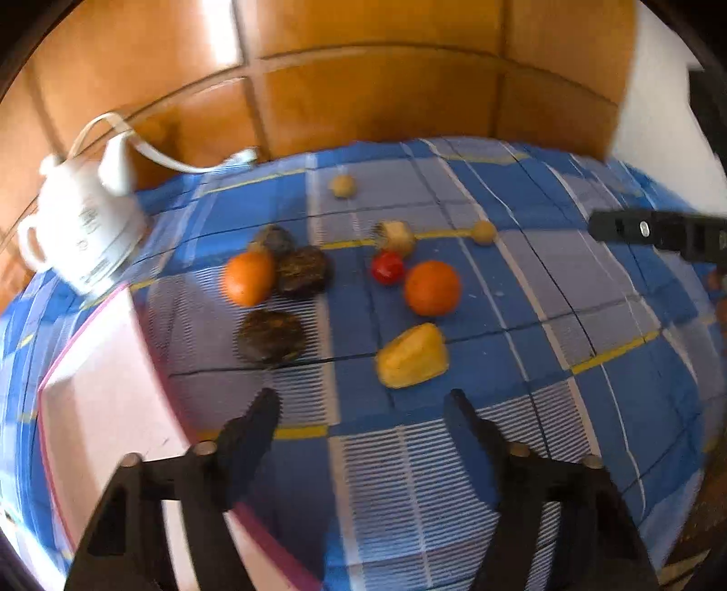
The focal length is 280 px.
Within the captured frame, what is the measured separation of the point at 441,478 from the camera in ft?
0.449

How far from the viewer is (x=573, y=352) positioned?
6.82 inches

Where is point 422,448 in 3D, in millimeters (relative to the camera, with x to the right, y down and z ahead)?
(35, 77, 148)

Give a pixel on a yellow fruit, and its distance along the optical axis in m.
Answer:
[412,354], 0.156 m

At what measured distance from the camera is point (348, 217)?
264 mm

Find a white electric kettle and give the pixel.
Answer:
(85, 227)

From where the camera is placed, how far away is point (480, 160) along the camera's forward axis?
333 millimetres

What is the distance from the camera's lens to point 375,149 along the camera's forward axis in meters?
0.344

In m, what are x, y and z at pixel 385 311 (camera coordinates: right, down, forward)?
(0.017, -0.004, 0.204)

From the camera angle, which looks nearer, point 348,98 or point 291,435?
point 291,435

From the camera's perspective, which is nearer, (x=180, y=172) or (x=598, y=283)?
(x=598, y=283)

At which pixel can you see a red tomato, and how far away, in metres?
[387,267], 0.204 metres

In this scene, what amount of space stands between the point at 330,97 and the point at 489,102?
264 mm

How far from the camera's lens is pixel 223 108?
28.3cm

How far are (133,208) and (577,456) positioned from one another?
0.514m

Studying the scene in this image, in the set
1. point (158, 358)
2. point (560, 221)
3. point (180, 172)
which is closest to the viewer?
point (158, 358)

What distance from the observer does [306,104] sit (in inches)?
12.30

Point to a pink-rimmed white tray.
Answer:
(104, 409)

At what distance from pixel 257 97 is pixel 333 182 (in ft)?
0.678

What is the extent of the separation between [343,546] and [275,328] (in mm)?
137

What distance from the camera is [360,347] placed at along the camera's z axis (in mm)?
188
